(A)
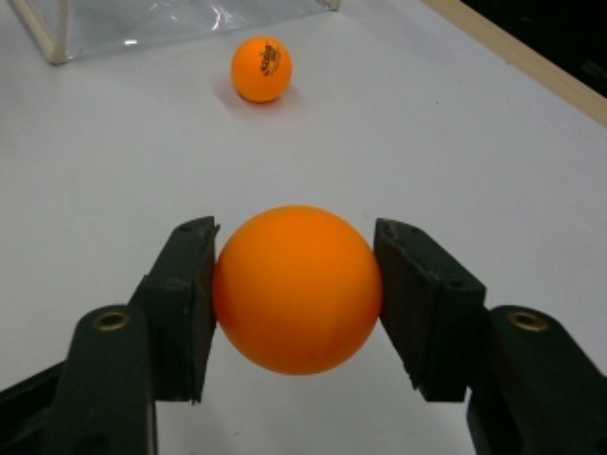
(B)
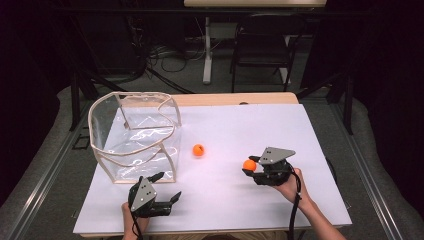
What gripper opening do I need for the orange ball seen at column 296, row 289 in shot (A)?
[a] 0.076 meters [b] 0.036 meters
[b] 0.036 meters
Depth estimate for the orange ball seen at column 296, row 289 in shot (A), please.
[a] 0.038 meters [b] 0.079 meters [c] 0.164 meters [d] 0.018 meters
[b] 0.079 meters
